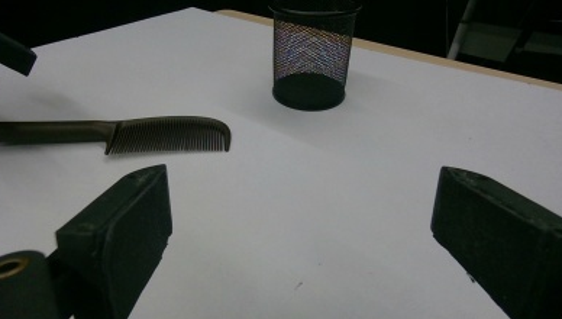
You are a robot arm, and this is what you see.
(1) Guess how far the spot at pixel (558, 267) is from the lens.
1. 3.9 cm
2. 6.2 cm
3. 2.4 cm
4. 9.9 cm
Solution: 2. 6.2 cm
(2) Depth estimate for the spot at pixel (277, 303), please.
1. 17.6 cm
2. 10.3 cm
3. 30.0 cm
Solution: 1. 17.6 cm
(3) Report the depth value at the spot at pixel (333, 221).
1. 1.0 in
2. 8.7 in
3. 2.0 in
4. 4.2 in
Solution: 2. 8.7 in
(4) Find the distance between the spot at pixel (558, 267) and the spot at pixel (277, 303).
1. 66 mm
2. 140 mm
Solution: 2. 140 mm
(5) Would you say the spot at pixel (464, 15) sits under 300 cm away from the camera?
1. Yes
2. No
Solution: 1. Yes
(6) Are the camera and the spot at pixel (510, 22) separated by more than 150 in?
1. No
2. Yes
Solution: 1. No
